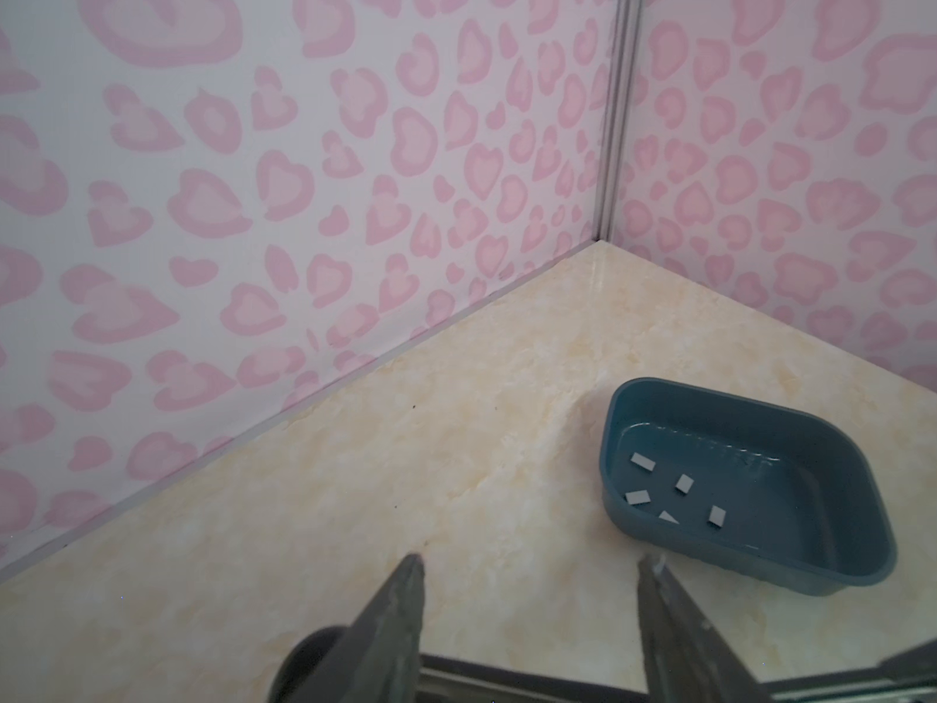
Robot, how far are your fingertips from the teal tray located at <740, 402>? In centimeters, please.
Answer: ~40.6 cm
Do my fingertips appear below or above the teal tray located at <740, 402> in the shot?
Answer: Below
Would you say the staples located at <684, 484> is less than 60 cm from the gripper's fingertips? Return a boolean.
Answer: True
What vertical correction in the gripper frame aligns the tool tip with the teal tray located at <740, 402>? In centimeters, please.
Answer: 15.1 cm down
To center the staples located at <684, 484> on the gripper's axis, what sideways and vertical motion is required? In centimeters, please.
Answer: 17.2 cm right; 22.0 cm down
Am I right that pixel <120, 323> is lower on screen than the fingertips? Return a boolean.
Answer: False
